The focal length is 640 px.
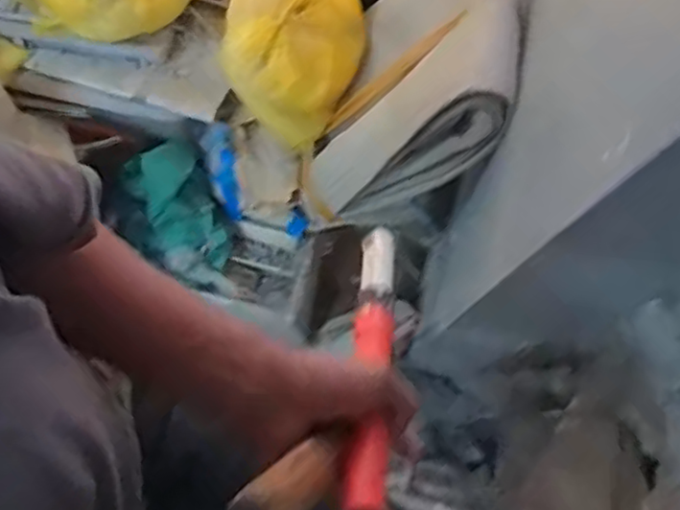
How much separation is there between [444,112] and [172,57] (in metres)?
0.693

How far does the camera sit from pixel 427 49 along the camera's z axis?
107.0cm

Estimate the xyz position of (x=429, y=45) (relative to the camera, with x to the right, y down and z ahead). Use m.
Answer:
(0.155, -0.367, 1.067)

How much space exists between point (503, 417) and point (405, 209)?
0.619 metres

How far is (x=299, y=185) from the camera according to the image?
1.425 metres

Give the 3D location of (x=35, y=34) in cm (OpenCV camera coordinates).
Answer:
(-66.5, -48.9, 136.6)

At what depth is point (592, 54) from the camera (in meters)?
0.976

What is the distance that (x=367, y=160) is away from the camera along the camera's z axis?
1.374 m

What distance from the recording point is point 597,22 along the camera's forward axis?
967mm

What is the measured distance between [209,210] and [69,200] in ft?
4.078

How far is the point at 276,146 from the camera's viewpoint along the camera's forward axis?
138.3 centimetres

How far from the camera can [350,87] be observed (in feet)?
4.137

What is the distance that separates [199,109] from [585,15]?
81.8 cm

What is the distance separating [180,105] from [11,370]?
1271 millimetres

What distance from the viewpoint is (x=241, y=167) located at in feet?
4.736

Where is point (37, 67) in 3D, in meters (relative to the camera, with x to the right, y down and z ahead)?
(-0.664, -0.421, 1.386)

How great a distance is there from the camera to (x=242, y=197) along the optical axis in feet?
4.856
